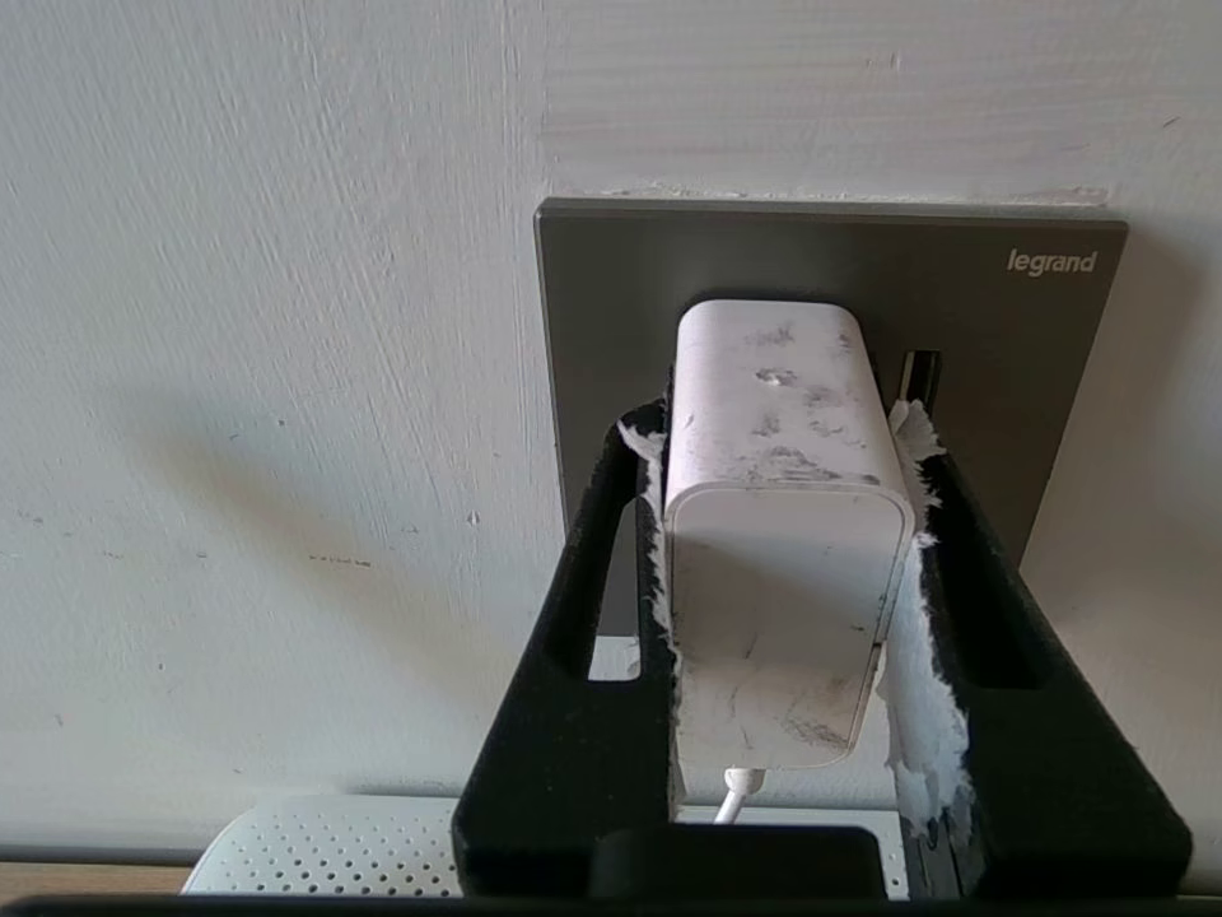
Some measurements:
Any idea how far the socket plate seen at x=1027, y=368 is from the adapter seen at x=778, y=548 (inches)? approx 2.8 in
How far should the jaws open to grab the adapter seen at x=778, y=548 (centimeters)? Roughly 2.9 cm.
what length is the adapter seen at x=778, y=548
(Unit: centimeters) My estimate is 7.1 cm.
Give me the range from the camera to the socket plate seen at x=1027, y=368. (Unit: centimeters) I'd estimate 14.4 cm.
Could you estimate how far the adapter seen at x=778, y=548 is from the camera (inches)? It's roughly 3.9 in from the lens.
